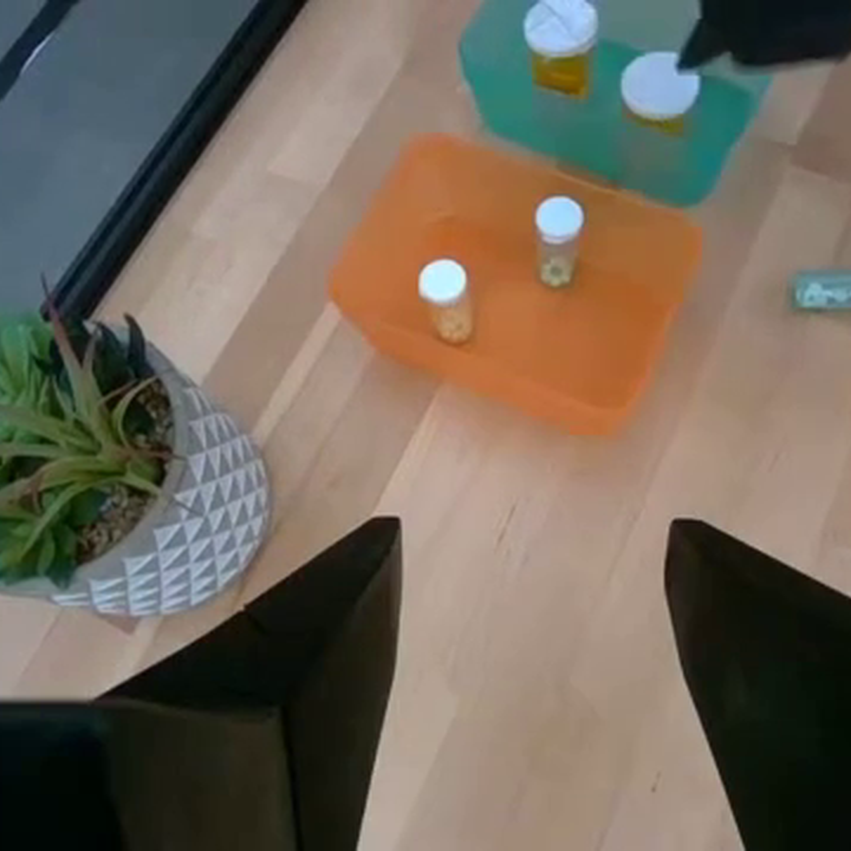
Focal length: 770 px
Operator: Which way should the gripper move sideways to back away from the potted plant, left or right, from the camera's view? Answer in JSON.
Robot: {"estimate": "right"}
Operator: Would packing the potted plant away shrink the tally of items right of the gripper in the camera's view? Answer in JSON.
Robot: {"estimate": "no"}
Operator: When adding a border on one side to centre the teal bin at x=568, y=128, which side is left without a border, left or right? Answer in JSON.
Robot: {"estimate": "left"}
